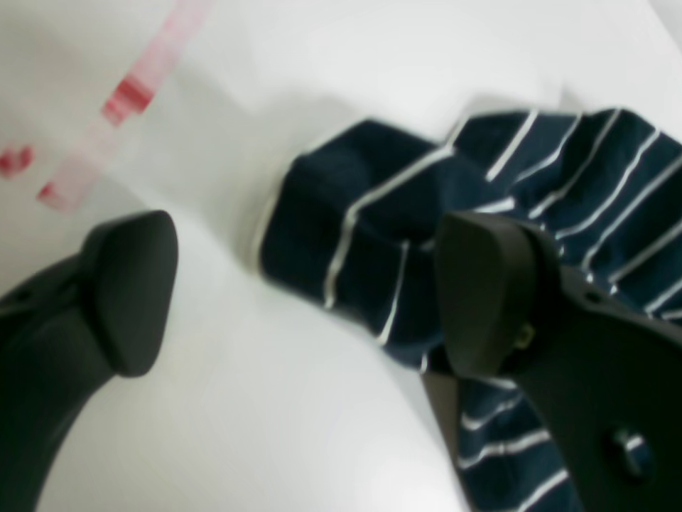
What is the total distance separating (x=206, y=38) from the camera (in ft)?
0.425

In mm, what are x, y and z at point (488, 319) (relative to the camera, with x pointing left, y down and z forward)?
(-29, 13, 78)

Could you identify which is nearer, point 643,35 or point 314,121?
point 314,121

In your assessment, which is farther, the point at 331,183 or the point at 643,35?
the point at 643,35

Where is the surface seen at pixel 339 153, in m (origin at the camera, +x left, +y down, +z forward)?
(0.001, -0.039, 0.149)

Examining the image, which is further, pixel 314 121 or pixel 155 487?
pixel 314 121

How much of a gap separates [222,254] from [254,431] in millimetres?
57

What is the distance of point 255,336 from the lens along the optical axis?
0.124 metres

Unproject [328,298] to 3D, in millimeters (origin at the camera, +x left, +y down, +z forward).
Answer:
(5, 15, 137)

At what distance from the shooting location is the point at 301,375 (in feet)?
0.428

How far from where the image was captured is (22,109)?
0.099m

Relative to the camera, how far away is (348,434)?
0.448 ft

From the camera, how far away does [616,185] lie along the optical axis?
9.27 inches

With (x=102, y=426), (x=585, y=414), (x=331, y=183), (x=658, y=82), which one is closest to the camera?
(x=585, y=414)

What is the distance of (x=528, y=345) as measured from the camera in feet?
0.258

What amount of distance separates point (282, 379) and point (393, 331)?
1.76 inches

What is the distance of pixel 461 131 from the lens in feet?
0.621

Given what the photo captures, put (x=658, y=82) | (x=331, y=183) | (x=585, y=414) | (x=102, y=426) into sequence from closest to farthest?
(x=585, y=414)
(x=102, y=426)
(x=331, y=183)
(x=658, y=82)

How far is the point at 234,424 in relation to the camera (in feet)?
0.382

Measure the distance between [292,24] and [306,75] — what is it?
0.81 inches

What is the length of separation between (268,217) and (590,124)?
0.691ft

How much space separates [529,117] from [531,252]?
161 mm

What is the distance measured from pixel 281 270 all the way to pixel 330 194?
33 millimetres
